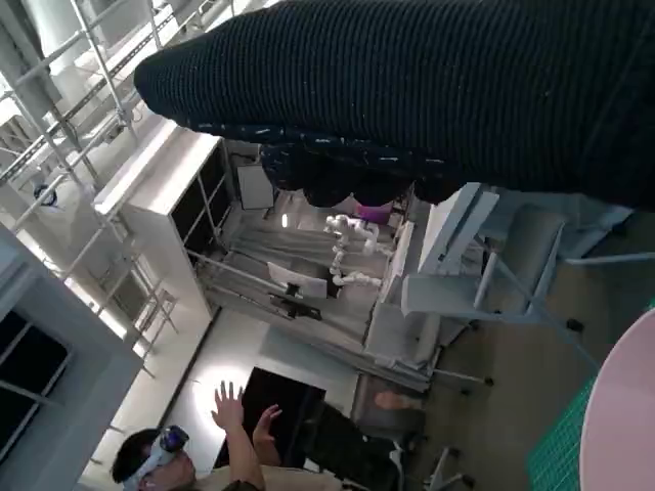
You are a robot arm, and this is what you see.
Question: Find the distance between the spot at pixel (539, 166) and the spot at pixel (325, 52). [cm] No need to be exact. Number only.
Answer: 4

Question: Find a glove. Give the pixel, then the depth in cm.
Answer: (429, 91), 7 cm

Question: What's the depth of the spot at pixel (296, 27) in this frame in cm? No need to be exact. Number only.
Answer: 8

